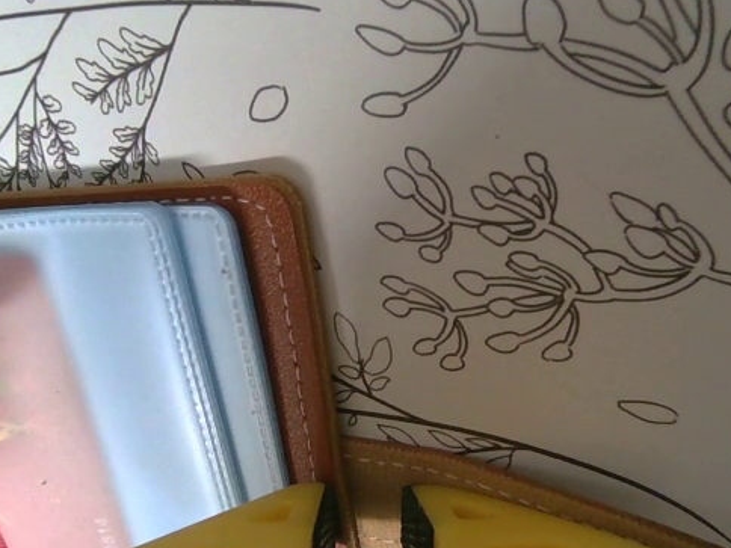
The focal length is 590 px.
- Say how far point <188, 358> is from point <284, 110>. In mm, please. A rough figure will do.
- 40 mm
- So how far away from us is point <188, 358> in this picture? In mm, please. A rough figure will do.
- 89 mm
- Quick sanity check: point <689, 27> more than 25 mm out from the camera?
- Yes
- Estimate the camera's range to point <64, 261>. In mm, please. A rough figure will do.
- 91 mm
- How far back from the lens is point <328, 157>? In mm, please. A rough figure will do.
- 76 mm
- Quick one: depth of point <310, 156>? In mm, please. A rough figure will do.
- 77 mm
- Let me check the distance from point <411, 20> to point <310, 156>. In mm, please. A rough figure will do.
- 21 mm
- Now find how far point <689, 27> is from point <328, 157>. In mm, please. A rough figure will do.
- 42 mm
